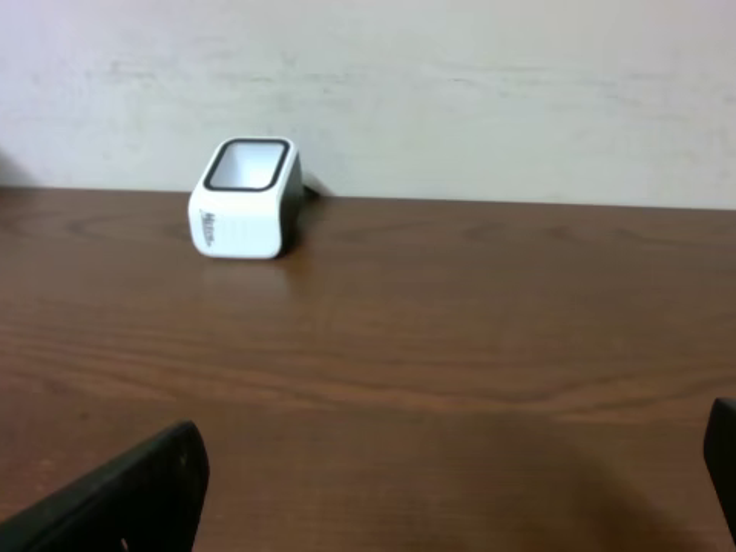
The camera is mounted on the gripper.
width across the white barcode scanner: 10.6 cm.
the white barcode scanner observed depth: 46.3 cm.
